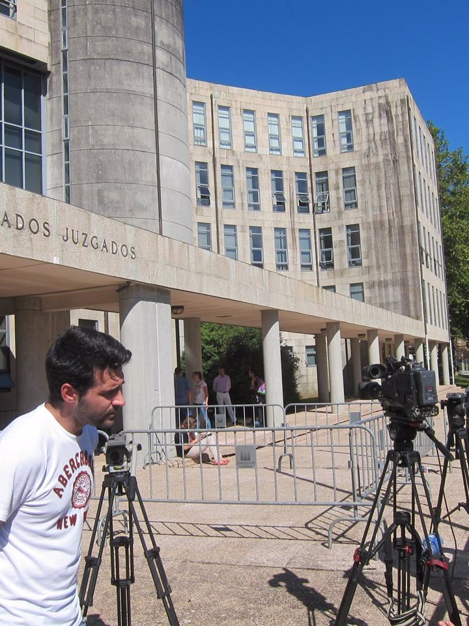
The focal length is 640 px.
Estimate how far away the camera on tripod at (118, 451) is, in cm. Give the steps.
Opposite edges: (118, 434), (118, 472)
True size: about 21.8 cm
Apparent size = 472 - 434 = 38 px
Distance from the camera = focal length * true size / apparent size = 640 * 21.8 / 38 = 367.2 cm
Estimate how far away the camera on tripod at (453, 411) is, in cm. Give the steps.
Opposite edges: (455, 392), (455, 430)
True size: about 24.8 cm
Apparent size = 430 - 392 = 38 px
Distance from the camera = focal length * true size / apparent size = 640 * 24.8 / 38 = 417.7 cm
